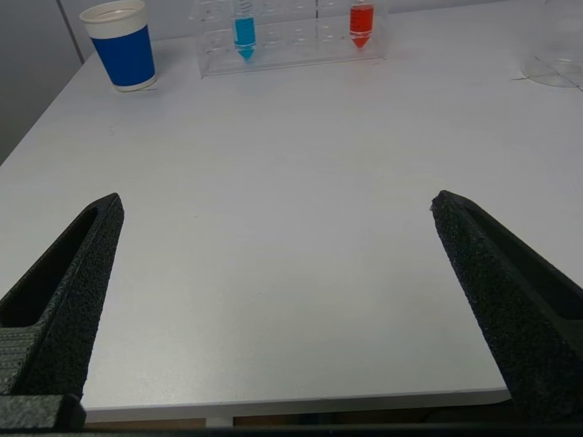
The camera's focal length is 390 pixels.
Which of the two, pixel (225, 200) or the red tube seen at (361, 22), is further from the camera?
red tube seen at (361, 22)
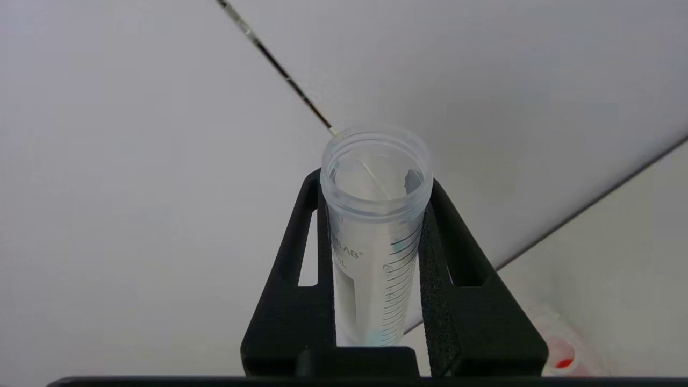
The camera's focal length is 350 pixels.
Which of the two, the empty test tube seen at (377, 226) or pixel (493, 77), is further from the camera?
pixel (493, 77)
